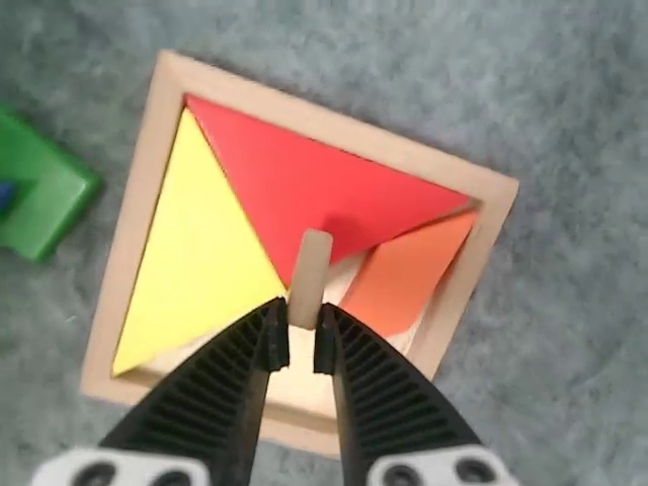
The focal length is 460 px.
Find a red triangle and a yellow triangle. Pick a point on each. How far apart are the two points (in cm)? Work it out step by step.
Red triangle: at (296, 184), depth ~ 15.7 cm
Yellow triangle: at (208, 272), depth ~ 16.3 cm
Gap in the image plane ~ 4.4 cm
Depth gap = 16.3 - 15.7 = 0.6 cm
Total distance = sqrt(gap in the image plane**2 + depth gap**2) = sqrt(4.4**2 + 0.6**2) = 4.4 cm
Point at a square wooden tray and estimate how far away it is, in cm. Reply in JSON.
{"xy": [178, 76], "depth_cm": 14.7}
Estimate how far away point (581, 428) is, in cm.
19.9
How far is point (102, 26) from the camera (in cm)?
15.7
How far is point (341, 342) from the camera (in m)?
0.111
